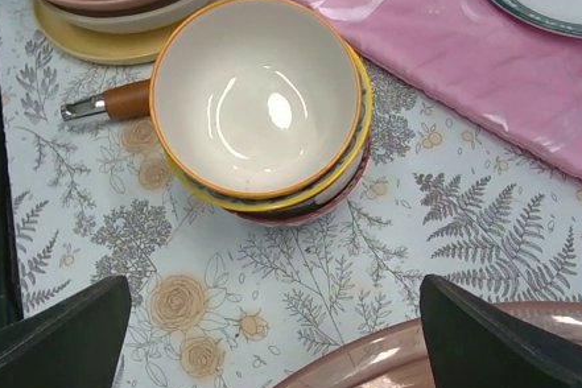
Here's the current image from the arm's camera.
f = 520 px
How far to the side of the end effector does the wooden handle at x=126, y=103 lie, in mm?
It's 119 mm to the left.

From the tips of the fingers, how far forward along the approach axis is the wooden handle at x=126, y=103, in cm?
About 25 cm along the axis.

